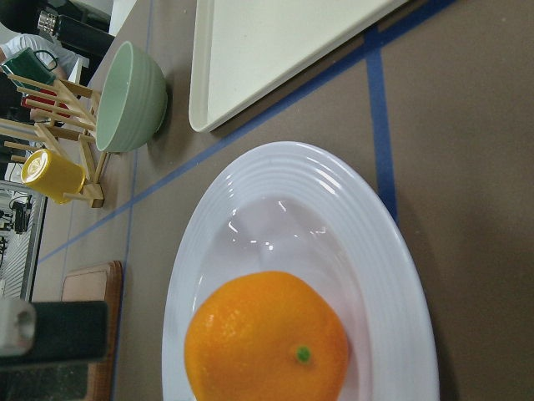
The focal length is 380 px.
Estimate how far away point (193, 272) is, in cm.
27.9
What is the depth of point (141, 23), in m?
0.638
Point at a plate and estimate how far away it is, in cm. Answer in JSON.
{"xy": [288, 208], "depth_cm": 21.4}
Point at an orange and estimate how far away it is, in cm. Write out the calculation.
Pixel: (265, 340)
Edges: (186, 336), (345, 336)
Size in pixels = 345 - 186 = 159 px
True size ≈ 7.1 cm
Depth = focal length * true size / size in pixels = 380 * 7.1 / 159 = 17.0 cm
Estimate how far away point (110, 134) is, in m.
0.505
